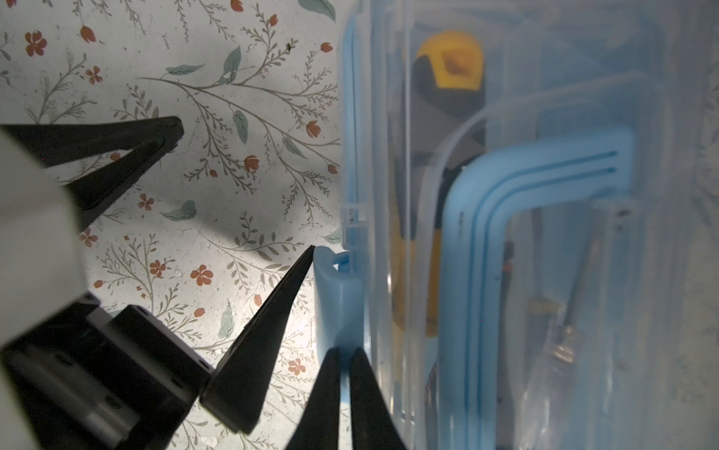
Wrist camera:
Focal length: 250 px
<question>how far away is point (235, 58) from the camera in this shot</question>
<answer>Roughly 186 mm from the viewpoint.</answer>
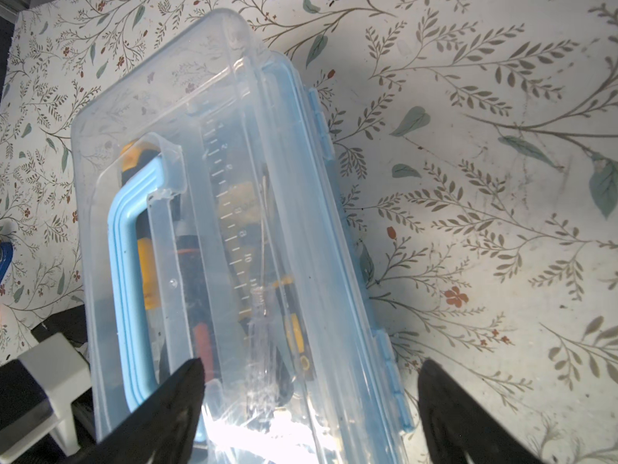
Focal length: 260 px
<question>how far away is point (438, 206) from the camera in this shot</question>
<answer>Roughly 202 mm from the viewpoint.</answer>
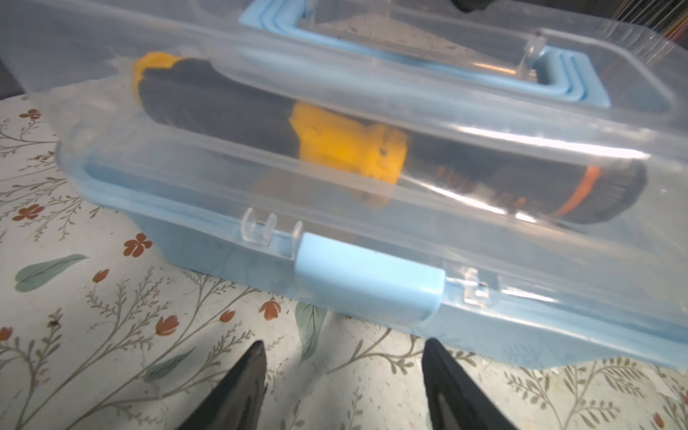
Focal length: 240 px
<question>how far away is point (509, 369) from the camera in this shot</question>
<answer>Roughly 142 mm from the viewpoint.</answer>
